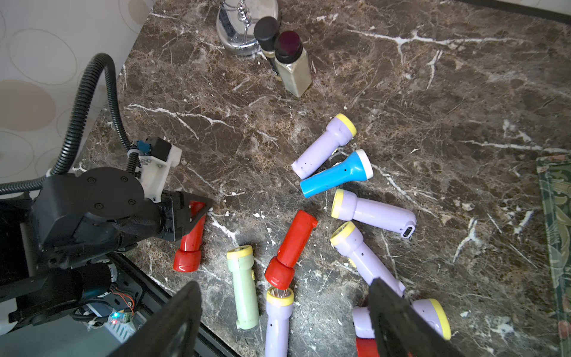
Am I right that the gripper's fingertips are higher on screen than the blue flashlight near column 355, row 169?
No.
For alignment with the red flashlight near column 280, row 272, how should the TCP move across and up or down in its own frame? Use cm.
Left by 0.8 cm, down by 18.2 cm.
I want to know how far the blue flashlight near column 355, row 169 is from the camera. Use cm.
31.2 cm.
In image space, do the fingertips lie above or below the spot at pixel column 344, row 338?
Above.
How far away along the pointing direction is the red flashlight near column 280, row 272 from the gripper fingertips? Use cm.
16.1 cm.
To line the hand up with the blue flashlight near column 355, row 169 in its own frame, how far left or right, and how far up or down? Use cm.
Right by 10.9 cm, down by 4.1 cm.
